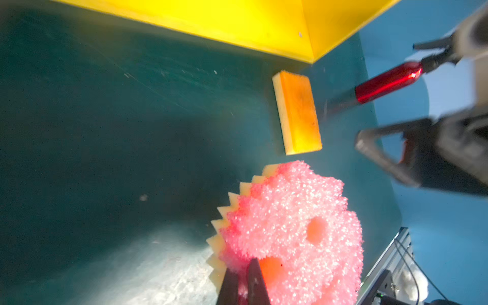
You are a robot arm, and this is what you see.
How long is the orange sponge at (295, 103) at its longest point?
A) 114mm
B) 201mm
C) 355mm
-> A) 114mm
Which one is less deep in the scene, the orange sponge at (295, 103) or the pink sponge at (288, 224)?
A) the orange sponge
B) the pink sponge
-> B) the pink sponge
